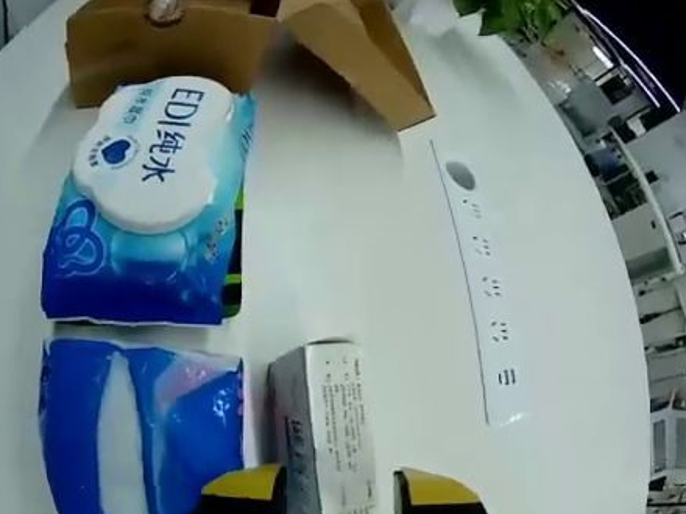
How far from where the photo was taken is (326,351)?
0.415 ft

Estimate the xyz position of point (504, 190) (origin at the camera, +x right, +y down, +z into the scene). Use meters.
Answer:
(0.197, -0.089, 0.368)

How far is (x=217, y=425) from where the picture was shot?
0.111 metres

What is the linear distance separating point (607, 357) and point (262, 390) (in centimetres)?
49.7

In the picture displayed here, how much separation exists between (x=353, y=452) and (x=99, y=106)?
0.305 m

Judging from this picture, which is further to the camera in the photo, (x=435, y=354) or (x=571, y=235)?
(x=571, y=235)

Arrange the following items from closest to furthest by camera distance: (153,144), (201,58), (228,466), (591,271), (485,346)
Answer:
(228,466)
(153,144)
(201,58)
(485,346)
(591,271)

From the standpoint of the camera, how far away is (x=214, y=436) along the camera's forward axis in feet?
0.351

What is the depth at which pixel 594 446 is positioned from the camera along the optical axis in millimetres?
283

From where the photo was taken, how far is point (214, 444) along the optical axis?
10.6 cm

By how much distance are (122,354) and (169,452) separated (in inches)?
1.63

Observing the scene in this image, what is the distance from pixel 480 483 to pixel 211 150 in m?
0.291

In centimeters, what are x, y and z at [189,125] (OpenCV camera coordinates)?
(-7.5, -6.9, 14.3)

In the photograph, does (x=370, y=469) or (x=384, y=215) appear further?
(x=384, y=215)

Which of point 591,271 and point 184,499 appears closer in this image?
point 184,499

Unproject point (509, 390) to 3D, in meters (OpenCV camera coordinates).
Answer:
(0.148, 0.111, 0.245)

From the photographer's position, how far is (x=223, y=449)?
10.8 centimetres

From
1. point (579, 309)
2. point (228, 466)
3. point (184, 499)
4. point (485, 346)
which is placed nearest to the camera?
point (184, 499)

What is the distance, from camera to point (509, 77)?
663 millimetres

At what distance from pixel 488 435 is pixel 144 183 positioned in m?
0.285

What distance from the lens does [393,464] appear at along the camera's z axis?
17.8cm

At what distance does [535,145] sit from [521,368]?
1.452 feet

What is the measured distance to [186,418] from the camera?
0.103 m
